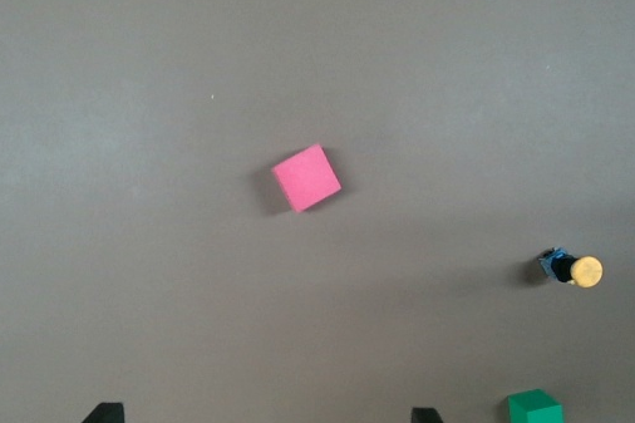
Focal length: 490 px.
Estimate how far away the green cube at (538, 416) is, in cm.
65.0
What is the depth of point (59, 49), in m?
0.571
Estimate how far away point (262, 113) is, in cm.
60.3
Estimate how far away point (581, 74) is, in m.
0.634
